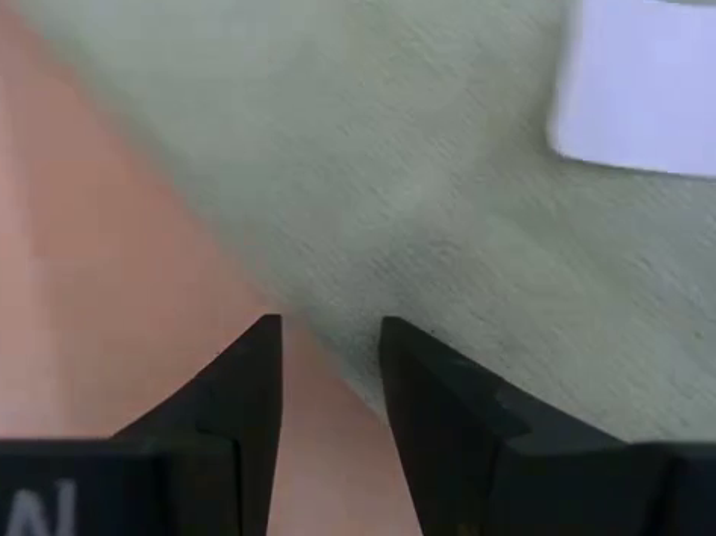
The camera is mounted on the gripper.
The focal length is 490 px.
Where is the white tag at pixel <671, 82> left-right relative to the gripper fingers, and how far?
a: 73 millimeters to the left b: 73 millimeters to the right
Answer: b
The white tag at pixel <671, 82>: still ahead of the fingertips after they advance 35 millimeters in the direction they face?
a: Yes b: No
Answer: b
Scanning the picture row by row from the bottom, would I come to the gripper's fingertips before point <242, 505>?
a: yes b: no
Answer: b
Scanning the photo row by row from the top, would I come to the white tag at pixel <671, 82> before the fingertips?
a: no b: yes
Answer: b
